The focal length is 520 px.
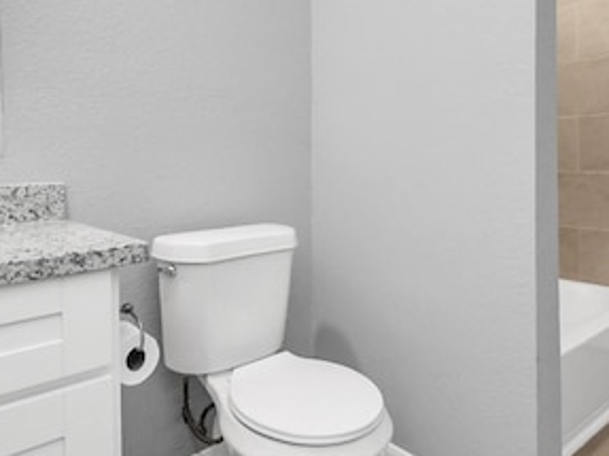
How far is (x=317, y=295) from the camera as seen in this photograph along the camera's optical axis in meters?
1.97

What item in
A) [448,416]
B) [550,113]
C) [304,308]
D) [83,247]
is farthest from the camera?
[304,308]

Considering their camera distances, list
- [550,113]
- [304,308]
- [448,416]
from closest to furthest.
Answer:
[550,113] → [448,416] → [304,308]

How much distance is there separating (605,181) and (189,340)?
2.16 metres

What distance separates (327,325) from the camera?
1938 mm

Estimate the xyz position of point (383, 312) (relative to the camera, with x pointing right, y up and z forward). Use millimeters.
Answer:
(257, -261, 1724)

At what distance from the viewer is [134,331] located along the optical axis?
1215 mm

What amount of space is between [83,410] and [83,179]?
683 millimetres

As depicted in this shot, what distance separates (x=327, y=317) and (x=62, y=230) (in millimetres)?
1019

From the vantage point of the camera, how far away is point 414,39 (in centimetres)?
149

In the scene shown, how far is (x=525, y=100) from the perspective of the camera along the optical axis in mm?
1260

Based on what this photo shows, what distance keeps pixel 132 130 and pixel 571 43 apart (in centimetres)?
223

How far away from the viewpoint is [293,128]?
1.85 m

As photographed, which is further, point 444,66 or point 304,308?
point 304,308

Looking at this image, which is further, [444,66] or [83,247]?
[444,66]

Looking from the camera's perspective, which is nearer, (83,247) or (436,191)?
(83,247)

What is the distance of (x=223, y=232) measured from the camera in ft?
4.98

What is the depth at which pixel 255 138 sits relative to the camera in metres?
1.74

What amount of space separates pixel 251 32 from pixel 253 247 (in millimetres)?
745

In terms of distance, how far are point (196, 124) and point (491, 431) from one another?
1217 mm

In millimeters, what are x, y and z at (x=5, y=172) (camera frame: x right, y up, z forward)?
(-745, 146, 1296)

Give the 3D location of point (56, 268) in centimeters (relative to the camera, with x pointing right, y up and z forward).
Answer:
(-41, -6, 88)

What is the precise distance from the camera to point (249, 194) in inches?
68.9
